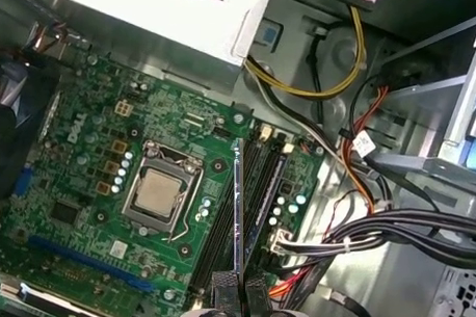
**Give me the width of the CPU socket seen at (167, 180), please.**
About 5.0 cm.

**Camera distance of the CPU socket seen at (167, 180)?**
About 33.7 cm.

